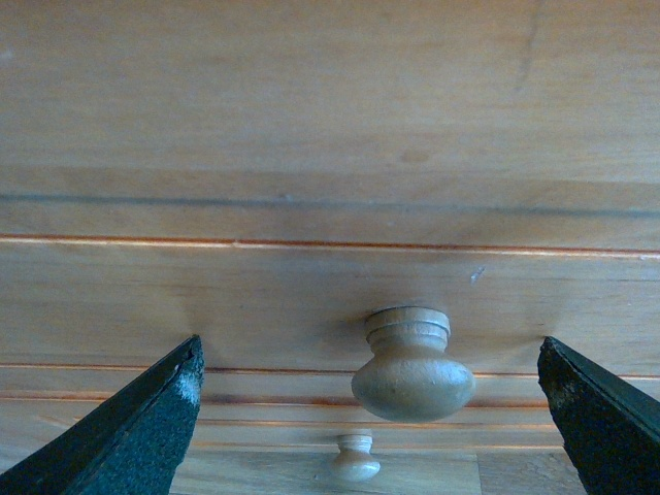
### Relative to the gripper, how far over to the left or right is the knob seen at x=413, y=363? A rough figure will do. Reply in plain English.
About 8 millimetres right.

